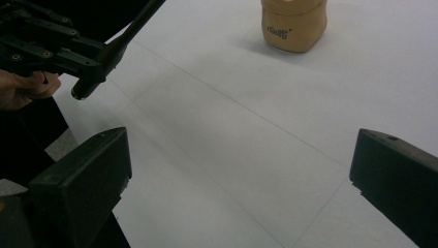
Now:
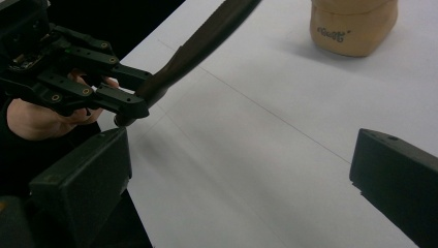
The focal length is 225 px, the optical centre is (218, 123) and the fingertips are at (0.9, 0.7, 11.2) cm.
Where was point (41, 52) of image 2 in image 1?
[2, 17]
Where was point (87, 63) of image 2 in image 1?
[47, 34]
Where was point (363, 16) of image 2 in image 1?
[299, 16]
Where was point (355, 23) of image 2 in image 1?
[294, 22]
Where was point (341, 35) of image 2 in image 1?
[285, 33]
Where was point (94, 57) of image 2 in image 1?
[55, 28]
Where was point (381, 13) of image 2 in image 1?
[313, 16]
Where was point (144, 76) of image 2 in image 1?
[102, 47]
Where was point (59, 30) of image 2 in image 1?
[20, 2]
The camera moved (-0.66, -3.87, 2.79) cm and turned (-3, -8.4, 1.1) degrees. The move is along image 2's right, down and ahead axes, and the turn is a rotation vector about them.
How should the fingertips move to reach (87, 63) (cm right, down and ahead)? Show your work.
In image 1: (47, 34)
Lens distortion: small
Without the rotation = (47, 34) rotated by (3, 8.4, -1.1) degrees = (90, 32)
Parallax in y = 32 - 63 = -31 px
Pixels from centre = 32 - 123 = -91 px
Depth = (focal length · move down - pixels from centre · move ahead) / parallax = (225 · (-3.87) - (-91) · 2.79) / (-31) = (-870.75 - (-253.89)) / (-31) = -616.86 / (-31) = 19.9 cm
Right of the camera = (x - centre x) · depth / focal length = (87 - 218) · 19.9 / 225 = -11.6 cm
Down from the camera = (y - centre y) · depth / focal length = (63 - 123) · 19.9 / 225 = -5.3 cm
From the fingertips = (right, down, depth) - fingertips = (-11.6, -5.3, 19.9) - (0.9, 0.7, 11.2) = (-12.5, -6.0, 8.7) cm
If I closed now, would that point be between the fingertips? no
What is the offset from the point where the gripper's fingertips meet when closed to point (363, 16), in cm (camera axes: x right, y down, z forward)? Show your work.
In image 1: (299, 16)
Lens distortion: small
Without the rotation = (299, 16) rotated by (3, 8.4, -1.1) degrees = (339, -9)
Parallax in y = -9 - 16 = -25 px
Pixels from centre = -9 - 123 = -132 px
Depth = (focal length · move down - pixels from centre · move ahead) / parallax = (225 · (-3.87) - (-132) · 2.79) / (-25) = (-870.75 - (-368.28)) / (-25) = -502.47 / (-25) = 20.1 cm
Right of the camera = (x - centre x) · depth / focal length = (363 - 218) · 20.1 / 225 = 13.0 cm
Down from the camera = (y - centre y) · depth / focal length = (16 - 123) · 20.1 / 225 = -9.6 cm
From the fingertips = (right, down, depth) - fingertips = (13.0, -9.6, 20.1) - (0.9, 0.7, 11.2) = (12.1, -10.3, 8.9) cm
If I closed now, would that point be between the fingertips? no
